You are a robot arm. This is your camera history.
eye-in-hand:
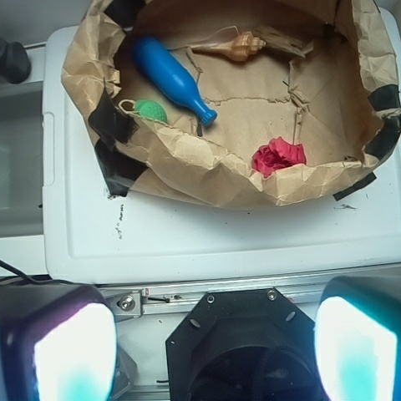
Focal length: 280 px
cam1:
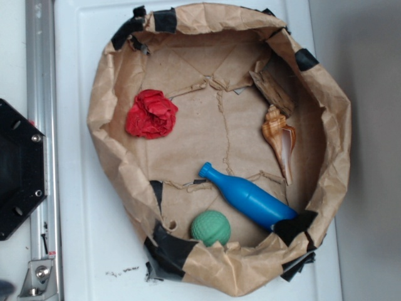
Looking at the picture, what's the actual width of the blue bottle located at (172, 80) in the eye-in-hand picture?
roughly 1.4 inches

